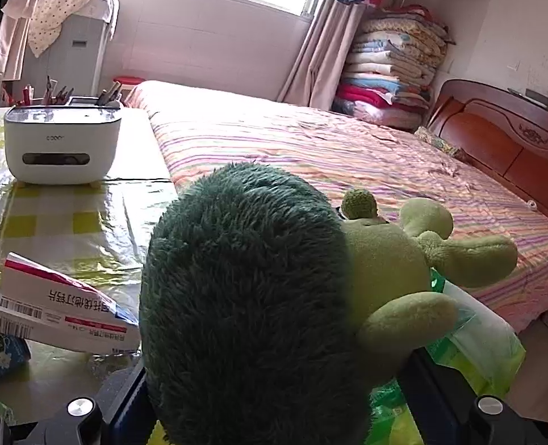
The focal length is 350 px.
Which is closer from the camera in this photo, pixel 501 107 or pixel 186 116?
pixel 186 116

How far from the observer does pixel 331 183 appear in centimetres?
81.8

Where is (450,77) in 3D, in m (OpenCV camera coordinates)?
(1.387, -1.187, 2.375)

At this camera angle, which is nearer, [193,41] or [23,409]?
[23,409]

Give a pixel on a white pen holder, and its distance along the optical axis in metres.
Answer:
(59,142), 0.443 metres

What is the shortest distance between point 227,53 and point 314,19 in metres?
0.786

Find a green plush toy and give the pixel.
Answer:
(258,324)

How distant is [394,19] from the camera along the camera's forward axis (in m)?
2.391

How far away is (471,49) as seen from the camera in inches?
85.66

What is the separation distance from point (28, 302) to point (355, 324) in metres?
0.257

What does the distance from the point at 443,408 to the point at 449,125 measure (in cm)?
264.1

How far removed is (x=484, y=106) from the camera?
2088 millimetres

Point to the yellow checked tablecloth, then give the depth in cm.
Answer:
[65,222], 42.8 cm

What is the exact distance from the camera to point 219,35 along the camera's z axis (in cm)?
247.2

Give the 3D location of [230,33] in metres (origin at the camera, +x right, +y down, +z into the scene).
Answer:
(-0.350, -1.517, 2.501)

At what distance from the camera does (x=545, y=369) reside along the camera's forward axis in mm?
1125

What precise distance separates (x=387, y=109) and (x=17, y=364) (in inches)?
104.82

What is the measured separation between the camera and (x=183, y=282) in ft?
0.255

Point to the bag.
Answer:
(475, 341)

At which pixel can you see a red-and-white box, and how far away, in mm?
[59,302], 238 mm

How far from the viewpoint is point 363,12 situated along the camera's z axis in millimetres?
2526

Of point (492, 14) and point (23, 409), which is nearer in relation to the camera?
point (23, 409)
